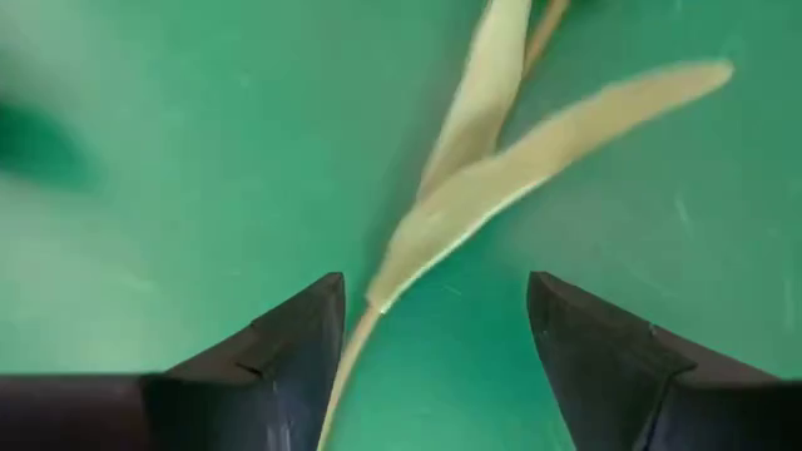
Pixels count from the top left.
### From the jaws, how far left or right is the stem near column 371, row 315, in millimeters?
Left: 20 millimeters.

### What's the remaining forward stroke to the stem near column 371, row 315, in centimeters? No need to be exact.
About 2 centimeters.

